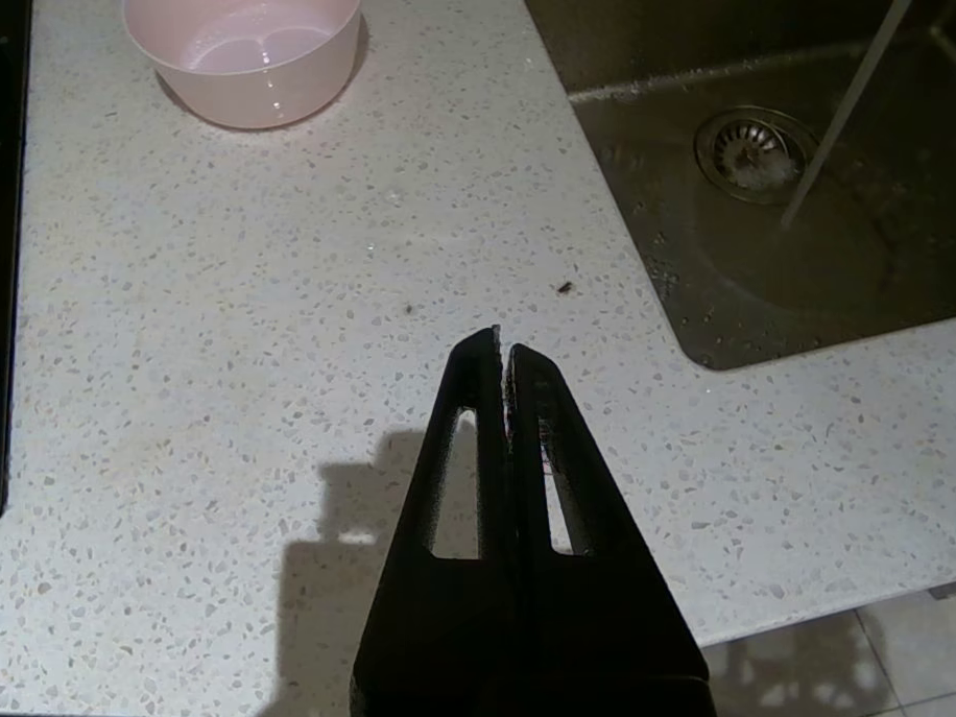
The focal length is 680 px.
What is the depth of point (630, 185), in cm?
60.9
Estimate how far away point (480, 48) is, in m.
0.380
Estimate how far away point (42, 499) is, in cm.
27.6
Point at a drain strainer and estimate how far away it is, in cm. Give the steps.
Pixel: (751, 144)
Edge pixels: (701, 126), (799, 176)
Apparent span = √((799 - 701)² + (176 - 126)²) = 110 px
Actual span ≈ 10.0 cm
Depth = focal length × actual span / apparent span = 680 × 10.0 / 110 = 61.8 cm
